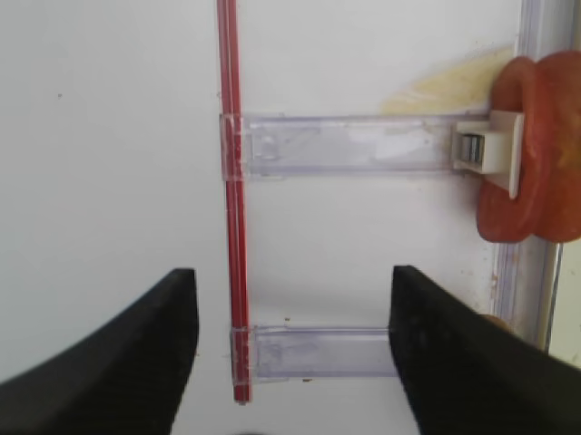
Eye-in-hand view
Based on the hand-eye camera, up or down to aim at the tomato slices near x=531, y=149? In the wrist camera frame, the gripper points at the tomato slices near x=531, y=149 by going up.
